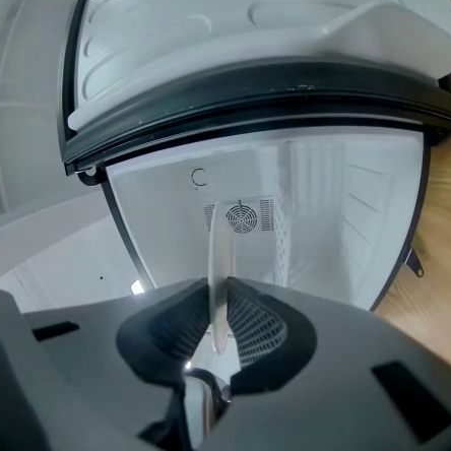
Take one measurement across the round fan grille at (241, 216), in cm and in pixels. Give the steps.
Physical size ≈ 7.9 cm
Opposite edges: (234, 205), (250, 230)
Size in pixels = sqrt((250 - 234)^2 + (230 - 205)^2) = 30 px
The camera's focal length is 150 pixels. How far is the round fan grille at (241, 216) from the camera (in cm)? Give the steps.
Depth = focal length * physical size / size in pixels = 150 * 7.9 / 30 = 39.5 cm
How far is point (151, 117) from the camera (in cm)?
9.5
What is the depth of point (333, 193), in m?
0.315
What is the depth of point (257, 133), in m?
0.133
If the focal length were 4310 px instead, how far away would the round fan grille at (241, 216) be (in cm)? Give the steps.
Depth = focal length * physical size / size in pixels = 4310 * 7.9 / 30 = 1135.0 cm
